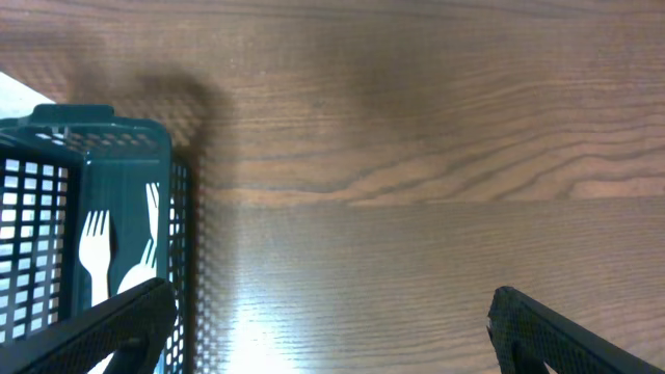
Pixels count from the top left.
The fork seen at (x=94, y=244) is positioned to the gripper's left.
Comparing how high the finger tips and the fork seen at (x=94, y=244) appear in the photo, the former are lower.
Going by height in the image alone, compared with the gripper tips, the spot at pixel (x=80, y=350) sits lower.
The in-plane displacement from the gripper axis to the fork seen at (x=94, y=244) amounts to 21.2 centimeters left and 10.1 centimeters down.
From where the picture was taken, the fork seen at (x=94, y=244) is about 30.0 centimeters away.
